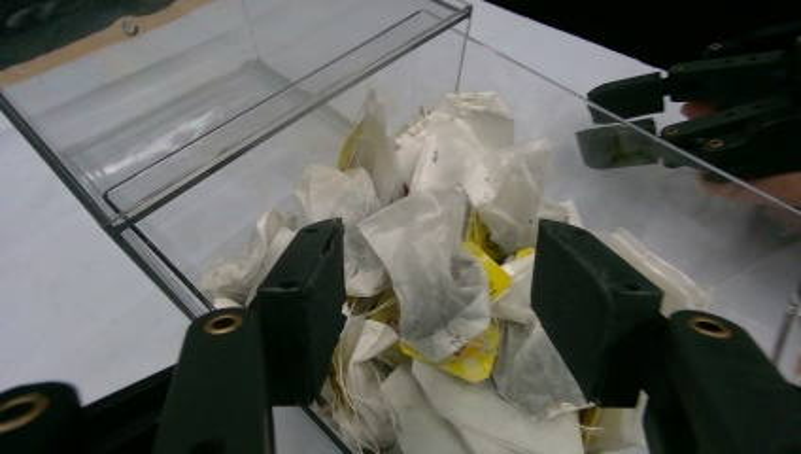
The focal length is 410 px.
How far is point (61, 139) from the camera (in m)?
0.265
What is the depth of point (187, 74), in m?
0.306
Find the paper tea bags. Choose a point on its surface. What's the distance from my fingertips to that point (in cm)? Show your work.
Where the fingertips would meet: pixel (435, 254), depth ≈ 11.4 cm
Paper tea bags: pixel (426, 263), depth ≈ 13.8 cm
Forward = object depth - fingertip depth = 13.8 - 11.4 = 2.4 cm
Right of the fingertips ≈ -0.1 cm
Down from the fingertips ≈ 0.5 cm
Straight-line distance = sqrt(forward^2 + right^2 + down^2) = sqrt(2.4^2 + (-0.1)^2 + 0.5^2) = 2.5 cm
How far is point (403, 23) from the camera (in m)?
0.167
